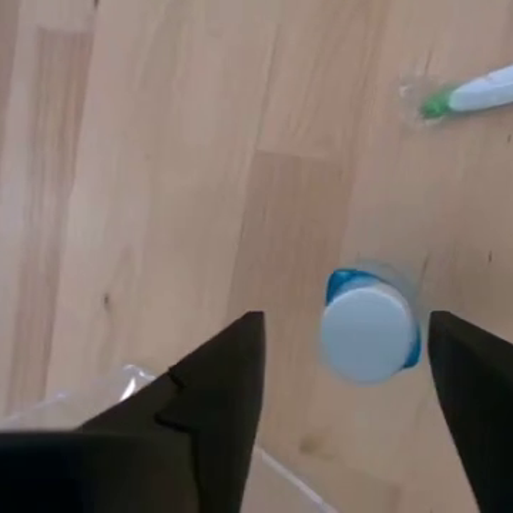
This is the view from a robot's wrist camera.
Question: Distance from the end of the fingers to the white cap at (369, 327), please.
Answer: 0.8 centimetres.

